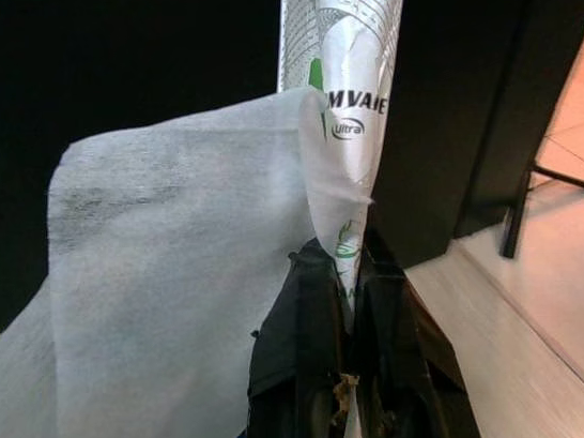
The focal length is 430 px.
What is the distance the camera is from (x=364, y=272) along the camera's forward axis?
0.08m

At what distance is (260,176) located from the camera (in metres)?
0.09

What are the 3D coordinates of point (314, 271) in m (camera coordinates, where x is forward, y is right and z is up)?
(0.078, 0.004, -0.009)

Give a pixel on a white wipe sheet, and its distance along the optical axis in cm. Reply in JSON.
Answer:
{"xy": [180, 269], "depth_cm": 9.4}

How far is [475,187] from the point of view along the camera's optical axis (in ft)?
2.97

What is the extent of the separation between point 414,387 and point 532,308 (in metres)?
0.84

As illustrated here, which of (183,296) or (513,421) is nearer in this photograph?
(183,296)

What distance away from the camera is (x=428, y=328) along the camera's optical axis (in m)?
0.07

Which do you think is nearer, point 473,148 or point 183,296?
point 183,296

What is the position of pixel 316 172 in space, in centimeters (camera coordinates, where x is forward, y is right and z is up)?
(7.9, 0.4, 0.8)

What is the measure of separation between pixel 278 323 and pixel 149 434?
48 mm

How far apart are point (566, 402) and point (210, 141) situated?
78.8 centimetres

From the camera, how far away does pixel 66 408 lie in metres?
0.10

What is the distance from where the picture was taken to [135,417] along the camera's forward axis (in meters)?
0.10

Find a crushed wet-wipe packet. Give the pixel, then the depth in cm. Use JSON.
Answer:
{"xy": [351, 77], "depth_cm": 8.0}

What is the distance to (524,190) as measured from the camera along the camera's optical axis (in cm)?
97.2

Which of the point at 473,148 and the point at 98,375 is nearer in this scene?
the point at 98,375

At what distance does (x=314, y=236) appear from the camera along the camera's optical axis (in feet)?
0.32
